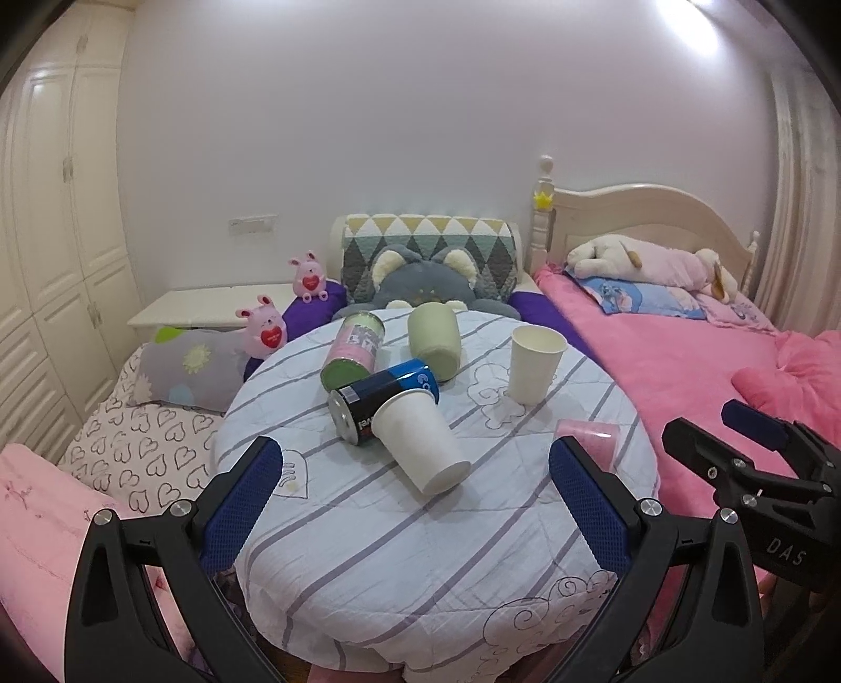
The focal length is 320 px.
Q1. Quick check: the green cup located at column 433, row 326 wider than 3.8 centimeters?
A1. Yes

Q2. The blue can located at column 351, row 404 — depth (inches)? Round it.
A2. Approximately 12 inches.

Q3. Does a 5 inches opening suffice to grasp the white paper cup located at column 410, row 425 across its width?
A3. Yes

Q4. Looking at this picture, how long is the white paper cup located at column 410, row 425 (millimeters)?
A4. It's 99 millimeters long.

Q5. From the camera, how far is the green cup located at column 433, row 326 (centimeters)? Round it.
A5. Its depth is about 43 centimeters.

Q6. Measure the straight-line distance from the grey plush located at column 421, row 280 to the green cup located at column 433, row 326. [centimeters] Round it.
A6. They're about 63 centimeters apart.

